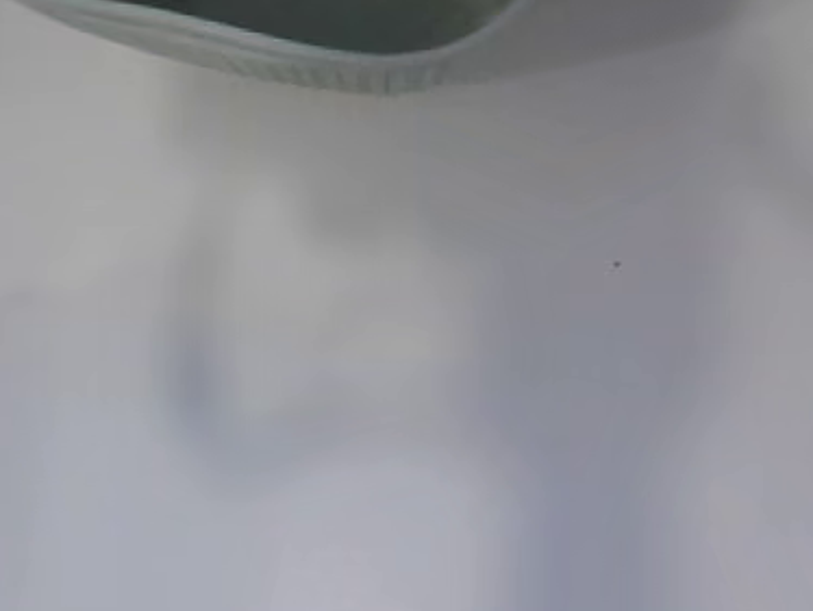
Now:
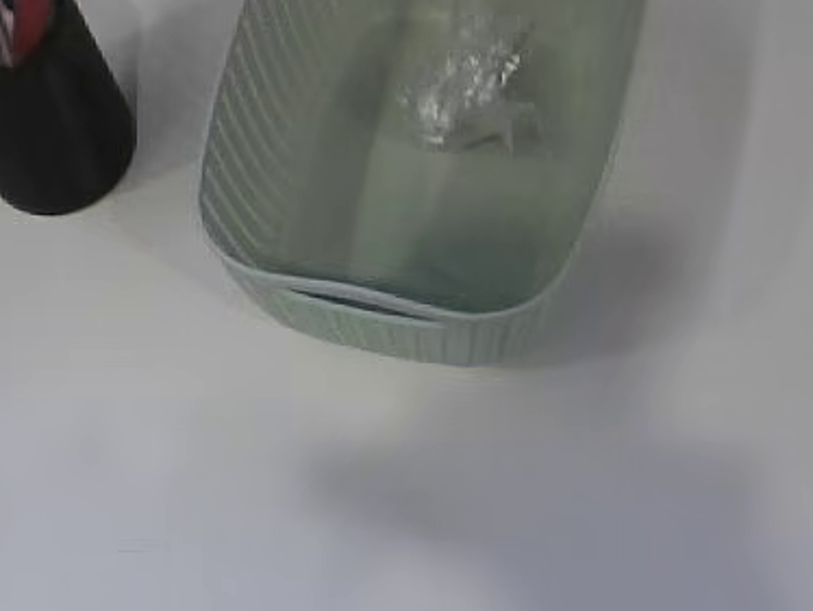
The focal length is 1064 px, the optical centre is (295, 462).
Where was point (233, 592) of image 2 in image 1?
[63, 444]
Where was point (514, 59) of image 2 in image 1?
out of view
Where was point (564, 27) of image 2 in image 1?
out of view
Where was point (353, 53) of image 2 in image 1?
out of view
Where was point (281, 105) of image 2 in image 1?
out of view
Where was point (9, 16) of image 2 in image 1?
out of view
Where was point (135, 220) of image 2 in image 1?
out of view
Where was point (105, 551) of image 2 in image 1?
out of view
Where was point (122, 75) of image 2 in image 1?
out of view
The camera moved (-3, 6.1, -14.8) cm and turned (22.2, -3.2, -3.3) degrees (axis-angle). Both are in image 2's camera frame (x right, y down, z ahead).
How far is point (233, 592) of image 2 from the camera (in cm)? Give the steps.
Match in image 1: (63, 444)
Lens distortion: small
With the camera's turn undone = (63, 444) rotated by (-22.2, 3.2, 3.3) degrees = (100, 860)
Disparity in y = 860 - 592 = 268 px
Pixels from centre = 860 - 462 = 398 px
Depth = (focal length · move down - pixels from centre · move ahead) / disparity = (1064 · 6.1 - 398 · (-14.8)) / 268 = (6490.4 - (-5890.4)) / 268 = 12380.8 / 268 = 46.2 cm
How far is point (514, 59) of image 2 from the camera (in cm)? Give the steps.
Match in image 1: out of view, so can't triangulate
Depth by eye ≈ 48.4 cm
